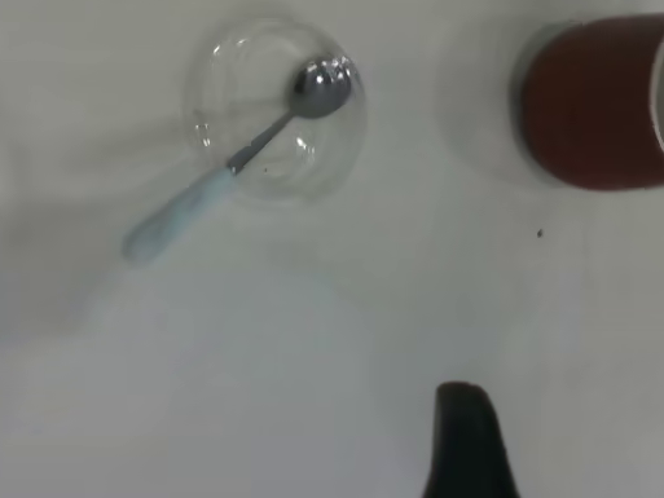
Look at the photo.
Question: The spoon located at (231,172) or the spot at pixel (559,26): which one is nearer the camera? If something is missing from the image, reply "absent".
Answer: the spoon located at (231,172)

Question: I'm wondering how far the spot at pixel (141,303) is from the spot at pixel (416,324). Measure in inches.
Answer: 6.0 in

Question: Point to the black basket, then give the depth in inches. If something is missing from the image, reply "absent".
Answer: absent

